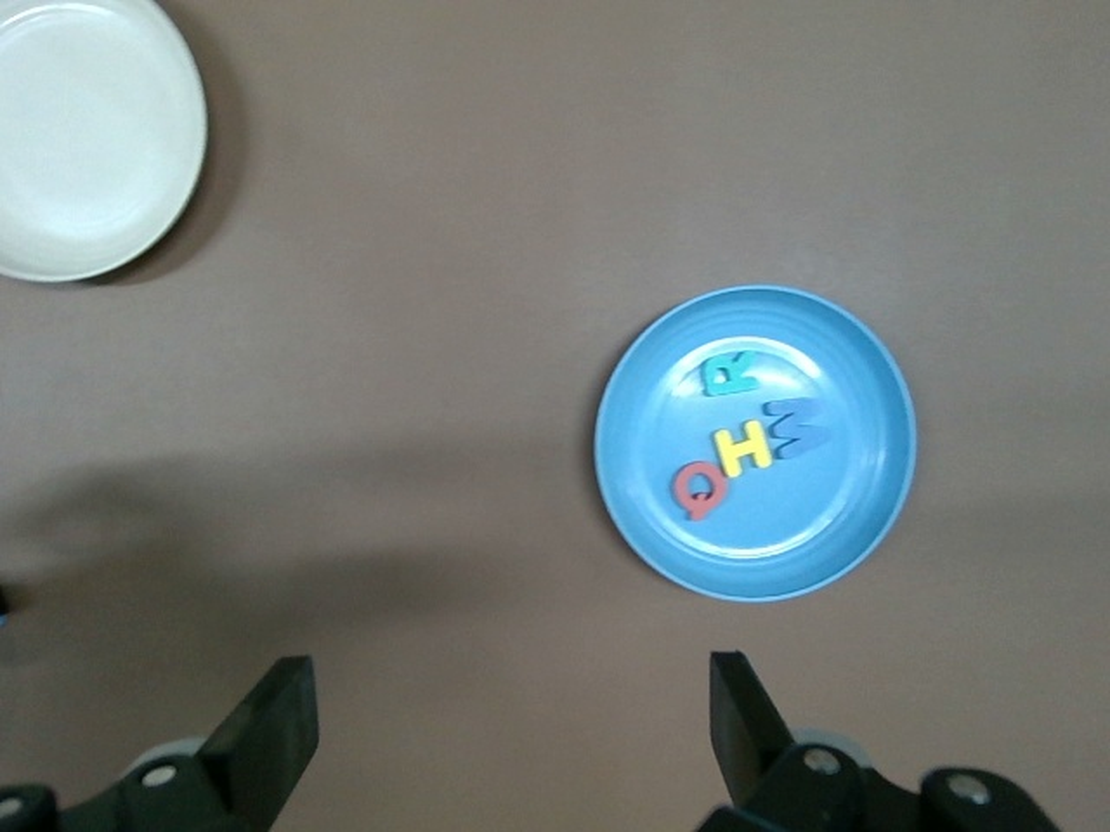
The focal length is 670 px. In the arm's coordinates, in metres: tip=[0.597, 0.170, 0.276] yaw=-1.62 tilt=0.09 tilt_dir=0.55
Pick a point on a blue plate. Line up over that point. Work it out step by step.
Blue plate: at (757, 437)
Spot straight below the gripper: (559, 489)
Gap right in the picture ≈ 0.128 m
Gap up in the picture ≈ 0.033 m
Picture right, in the arm's axes = (cos(yaw), sin(yaw)) = (cos(-1.62), sin(-1.62)) = (-0.049, -0.999)
Picture up, in the arm's axes = (-sin(yaw), cos(yaw)) = (0.999, -0.049)
Move = gap right × picture right + gap up × picture up = 0.128 × (-0.049, -0.999) + 0.033 × (0.999, -0.049) = (0.027, -0.129) m
New position = tip + move = (0.597, 0.170) + (0.027, -0.129) = (0.624, 0.041) m
Length of the move = √(0.027² + (-0.129)²) = 0.132 m
Lined up before moving (within 0.02 m)? 0.132 ≥ 0.02, so no
